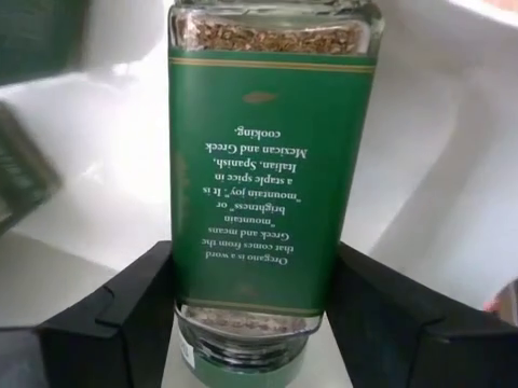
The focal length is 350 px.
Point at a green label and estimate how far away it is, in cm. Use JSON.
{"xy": [268, 108], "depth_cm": 6.8}
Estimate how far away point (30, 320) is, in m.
0.130
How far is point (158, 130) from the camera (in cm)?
13.2
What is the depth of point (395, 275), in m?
0.077
